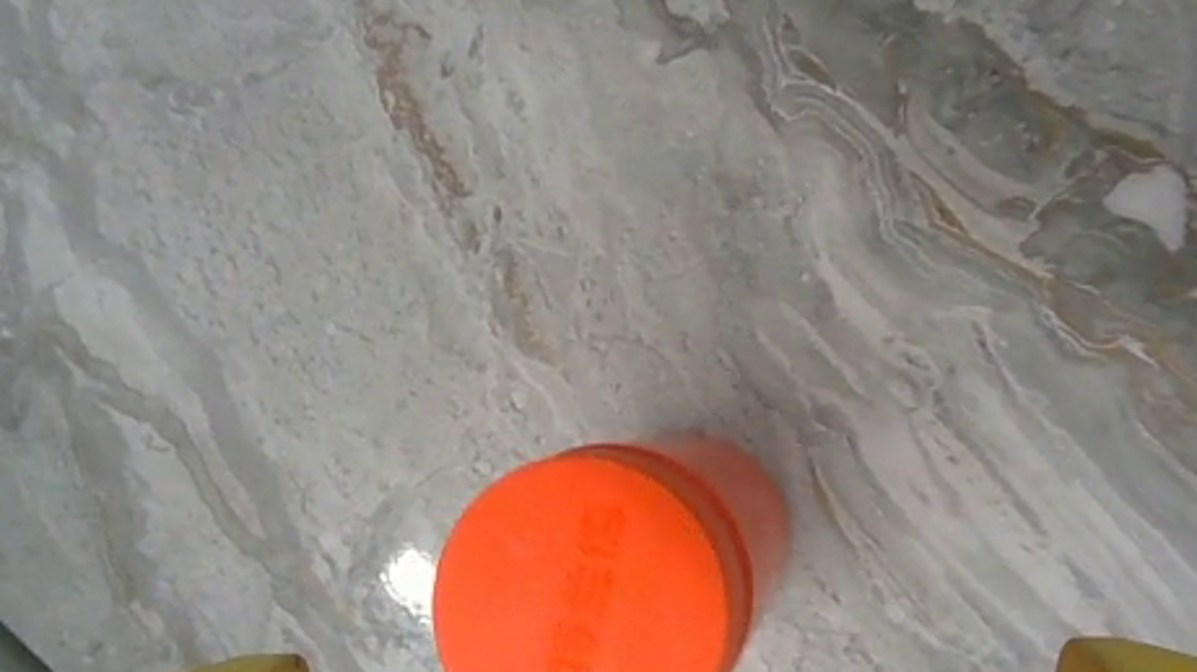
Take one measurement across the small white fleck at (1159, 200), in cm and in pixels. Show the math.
Actual size ≈ 1.8 cm
Edge pixels: (1126, 179), (1187, 219)
Apparent size = √((1187 - 1126)² + (219 - 179)²) = 73 px
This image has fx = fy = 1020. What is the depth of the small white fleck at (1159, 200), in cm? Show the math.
Distance = focal length × actual size / apparent size = 1020 × 1.8 / 73 = 25.2 cm
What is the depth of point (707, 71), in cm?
28.1
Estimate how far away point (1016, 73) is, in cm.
26.6
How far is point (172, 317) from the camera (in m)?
0.305
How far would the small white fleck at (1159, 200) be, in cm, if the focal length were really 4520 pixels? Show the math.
Distance = focal length × actual size / apparent size = 4520 × 1.8 / 73 = 111.5 cm
